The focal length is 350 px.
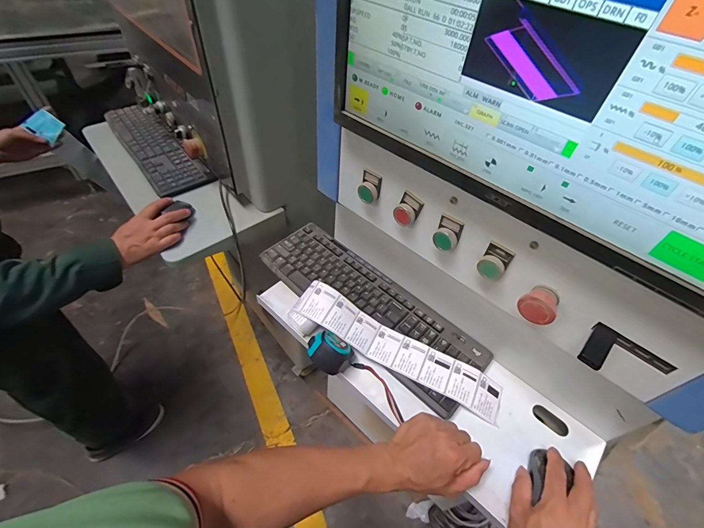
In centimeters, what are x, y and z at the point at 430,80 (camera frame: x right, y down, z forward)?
(7.6, -17.9, 33.8)

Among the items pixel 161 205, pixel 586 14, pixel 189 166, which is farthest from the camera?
pixel 189 166

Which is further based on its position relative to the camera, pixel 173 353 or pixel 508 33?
pixel 173 353

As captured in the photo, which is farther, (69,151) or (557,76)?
(69,151)

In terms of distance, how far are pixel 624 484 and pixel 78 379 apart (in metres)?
1.943

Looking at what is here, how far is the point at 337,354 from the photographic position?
20.27 inches

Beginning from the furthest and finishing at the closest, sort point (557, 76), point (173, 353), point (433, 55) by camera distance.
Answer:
point (173, 353)
point (433, 55)
point (557, 76)

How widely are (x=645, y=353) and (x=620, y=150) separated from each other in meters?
0.220

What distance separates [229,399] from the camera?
1572mm

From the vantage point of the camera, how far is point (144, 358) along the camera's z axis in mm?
1684

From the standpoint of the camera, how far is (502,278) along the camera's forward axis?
0.419 meters

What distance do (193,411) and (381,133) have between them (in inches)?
62.49

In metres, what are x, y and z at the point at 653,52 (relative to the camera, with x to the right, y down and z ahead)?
(0.195, -0.136, 0.223)

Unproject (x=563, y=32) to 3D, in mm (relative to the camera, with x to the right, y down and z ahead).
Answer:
(152, -167, 249)

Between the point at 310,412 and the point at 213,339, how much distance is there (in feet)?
2.027

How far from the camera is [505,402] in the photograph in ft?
1.754

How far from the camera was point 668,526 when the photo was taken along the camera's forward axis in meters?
1.322

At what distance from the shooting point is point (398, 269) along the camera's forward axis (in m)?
0.654

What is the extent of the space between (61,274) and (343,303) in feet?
1.642

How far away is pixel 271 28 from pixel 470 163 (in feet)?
1.377

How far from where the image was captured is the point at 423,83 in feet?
1.129

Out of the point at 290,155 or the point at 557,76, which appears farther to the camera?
the point at 290,155

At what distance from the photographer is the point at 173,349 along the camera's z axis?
1.738m
